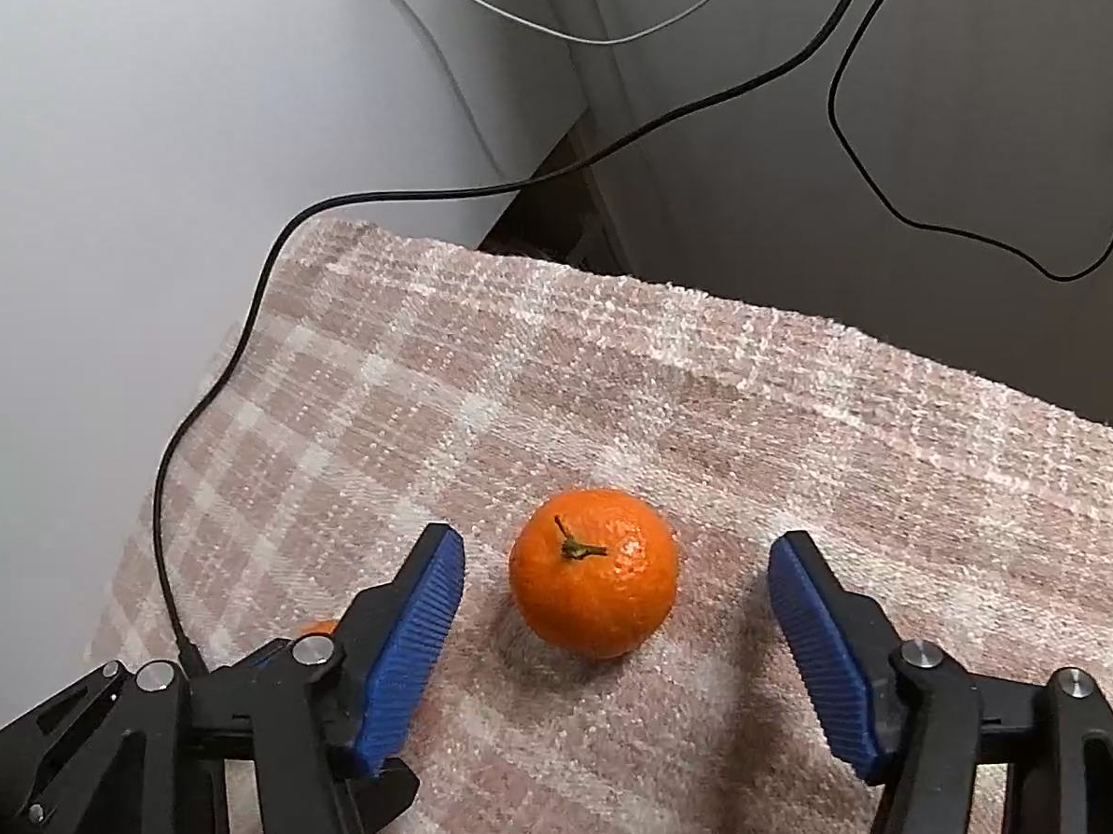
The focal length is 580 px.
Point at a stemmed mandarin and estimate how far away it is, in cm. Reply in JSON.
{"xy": [594, 572], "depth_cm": 11.0}
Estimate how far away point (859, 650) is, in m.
0.07
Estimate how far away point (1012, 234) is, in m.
0.34
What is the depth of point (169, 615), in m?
0.16
